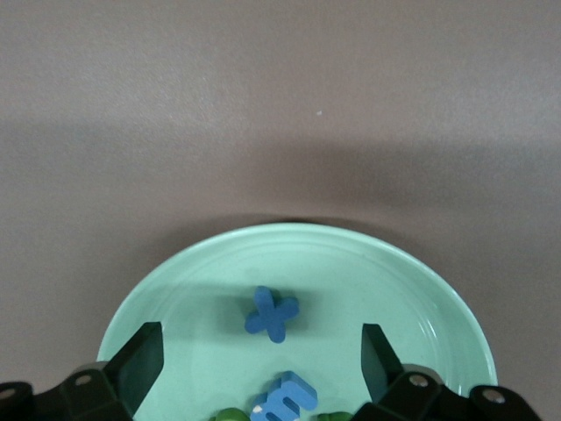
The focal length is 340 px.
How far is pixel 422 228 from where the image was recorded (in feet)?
0.571

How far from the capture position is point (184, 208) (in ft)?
0.577

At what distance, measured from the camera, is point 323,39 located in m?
0.156

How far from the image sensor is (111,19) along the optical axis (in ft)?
0.515

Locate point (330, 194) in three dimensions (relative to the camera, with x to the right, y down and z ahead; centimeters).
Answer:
(2.4, -1.0, 17.2)

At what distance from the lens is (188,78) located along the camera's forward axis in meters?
0.162

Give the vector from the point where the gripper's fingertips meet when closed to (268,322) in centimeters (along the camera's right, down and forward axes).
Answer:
(0.3, -0.7, 1.0)

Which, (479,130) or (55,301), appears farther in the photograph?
(55,301)

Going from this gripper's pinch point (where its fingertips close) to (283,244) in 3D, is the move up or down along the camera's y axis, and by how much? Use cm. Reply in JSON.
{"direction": "up", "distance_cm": 4.7}

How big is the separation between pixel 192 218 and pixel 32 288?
102 mm

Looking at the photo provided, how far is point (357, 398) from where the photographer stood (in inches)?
7.55

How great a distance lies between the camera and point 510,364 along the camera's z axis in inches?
7.48

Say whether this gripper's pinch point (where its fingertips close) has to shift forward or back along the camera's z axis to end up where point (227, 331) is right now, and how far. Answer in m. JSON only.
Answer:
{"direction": "forward", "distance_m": 0.021}

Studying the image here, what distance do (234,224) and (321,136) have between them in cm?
6.3

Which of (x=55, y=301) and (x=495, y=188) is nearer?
(x=495, y=188)

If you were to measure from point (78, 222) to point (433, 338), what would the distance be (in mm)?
198

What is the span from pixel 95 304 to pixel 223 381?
0.276 feet

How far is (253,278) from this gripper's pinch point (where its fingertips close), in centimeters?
3.2

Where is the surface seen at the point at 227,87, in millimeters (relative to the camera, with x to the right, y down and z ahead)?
(-27, -61, 162)

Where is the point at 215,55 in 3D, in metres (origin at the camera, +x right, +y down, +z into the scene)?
(-0.032, -0.075, 0.159)

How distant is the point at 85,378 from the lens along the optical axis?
0.342ft

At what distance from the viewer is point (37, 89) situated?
0.165 m

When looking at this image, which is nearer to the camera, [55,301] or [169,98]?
[169,98]

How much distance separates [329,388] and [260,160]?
0.433ft

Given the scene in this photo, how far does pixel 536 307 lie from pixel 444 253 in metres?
0.061
